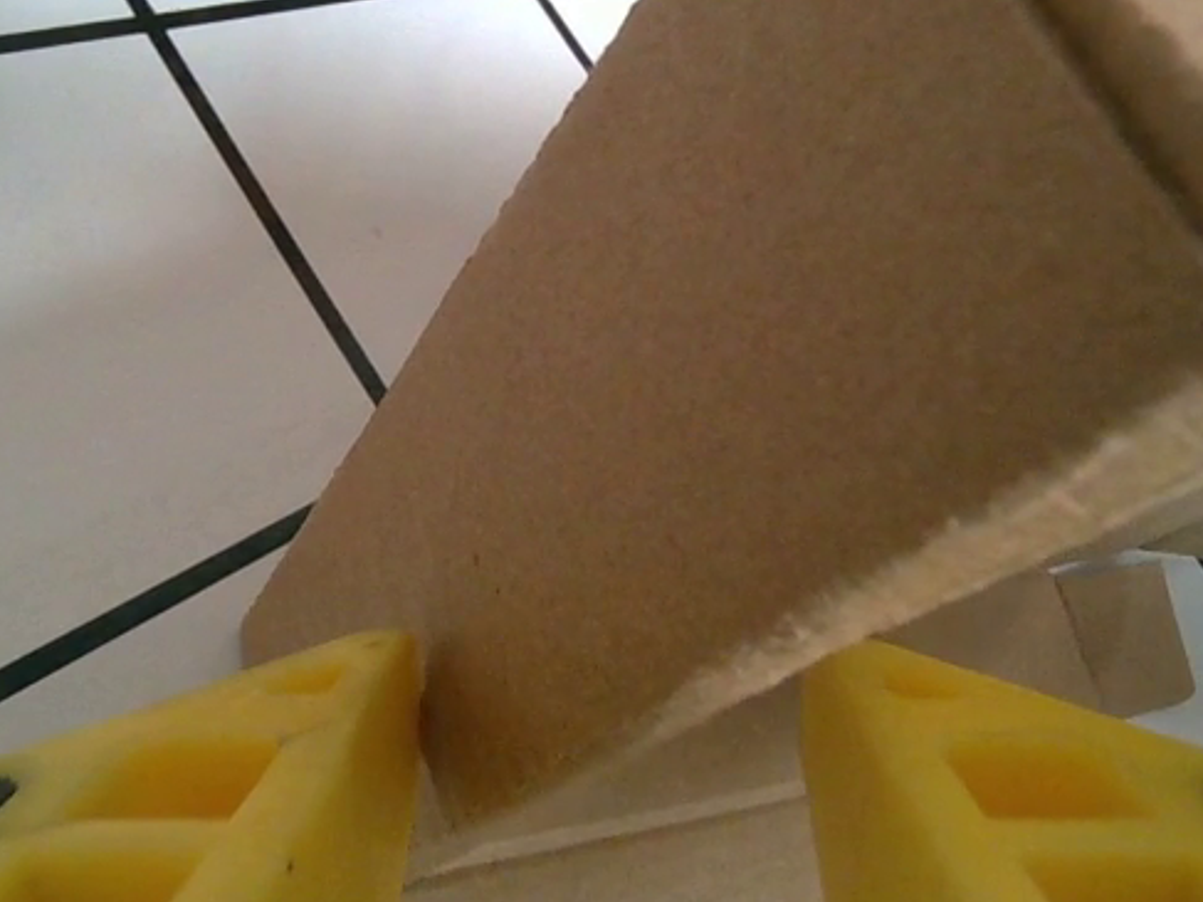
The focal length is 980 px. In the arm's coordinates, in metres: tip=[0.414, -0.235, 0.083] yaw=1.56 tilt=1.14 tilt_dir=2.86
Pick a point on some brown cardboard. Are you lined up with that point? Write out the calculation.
Brown cardboard: pixel (907, 394)
Going straight down, the gripper lands at: (368, 789)
Gap right in the picture ≈ -0.012 m, after correcting for the viewing angle (in raw pixels, the point is right of the landing spot)
Gap up in the picture ≈ 0.002 m
Picture right, in the arm's axes = (cos(yaw), sin(yaw)) = (cos(1.56), sin(1.56)) = (0.011, 1.000)
Picture up, in the arm's axes = (-sin(yaw), cos(yaw)) = (-1.000, 0.011)
Move = gap right × picture right + gap up × picture up = -0.012 × (0.011, 1.000) + 0.002 × (-1.000, 0.011) = (-0.002, -0.012) m
Goal = tip + move = (0.414, -0.235) + (-0.002, -0.012) = (0.412, -0.247) m
Length of the move = √((-0.002)² + (-0.012)²) = 0.012 m
Lined up (within 0.02 m)? 0.012 < 0.02, so yes
